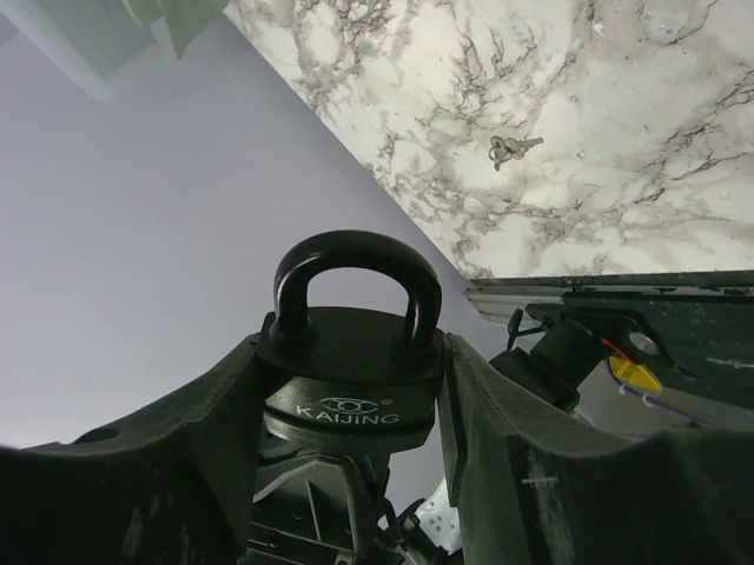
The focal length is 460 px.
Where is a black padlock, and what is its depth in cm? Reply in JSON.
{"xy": [351, 373], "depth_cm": 12.3}
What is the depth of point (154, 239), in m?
0.688
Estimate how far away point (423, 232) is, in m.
0.718
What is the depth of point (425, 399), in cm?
13.0
